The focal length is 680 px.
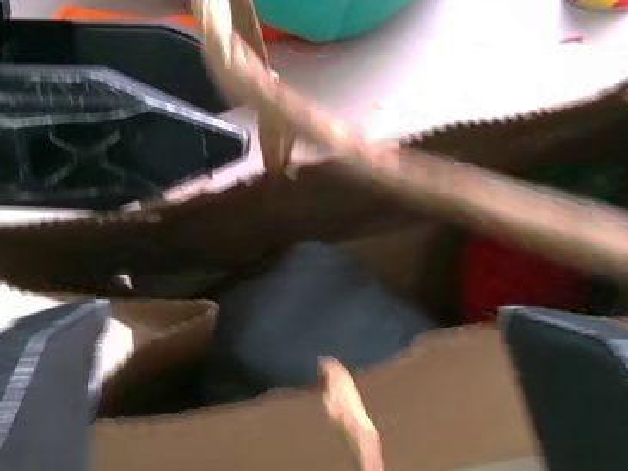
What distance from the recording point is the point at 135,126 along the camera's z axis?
0.13m

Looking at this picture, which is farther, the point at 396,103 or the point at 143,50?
the point at 396,103

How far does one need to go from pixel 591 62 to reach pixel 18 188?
15.46 inches

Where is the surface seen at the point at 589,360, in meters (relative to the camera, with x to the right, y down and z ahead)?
(0.032, 0.015, 0.083)

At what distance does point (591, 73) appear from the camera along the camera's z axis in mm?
428

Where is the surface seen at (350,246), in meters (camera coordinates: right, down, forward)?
(0.010, 0.003, 0.203)

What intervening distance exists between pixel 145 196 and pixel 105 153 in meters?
0.01

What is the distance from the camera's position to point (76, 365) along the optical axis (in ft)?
0.28

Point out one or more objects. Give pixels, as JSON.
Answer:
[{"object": "red plush toy", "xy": [522, 275]}, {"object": "grey-blue plush toy", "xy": [315, 317]}]

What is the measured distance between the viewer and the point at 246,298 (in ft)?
0.61

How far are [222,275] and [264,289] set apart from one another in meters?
0.01

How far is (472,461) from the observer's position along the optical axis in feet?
0.79

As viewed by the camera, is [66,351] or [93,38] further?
[93,38]

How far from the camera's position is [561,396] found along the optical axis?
0.291 ft

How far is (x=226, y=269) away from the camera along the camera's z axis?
0.636 feet

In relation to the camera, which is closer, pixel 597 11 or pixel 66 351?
pixel 66 351

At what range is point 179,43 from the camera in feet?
0.55

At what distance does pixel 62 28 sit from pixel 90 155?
54 millimetres
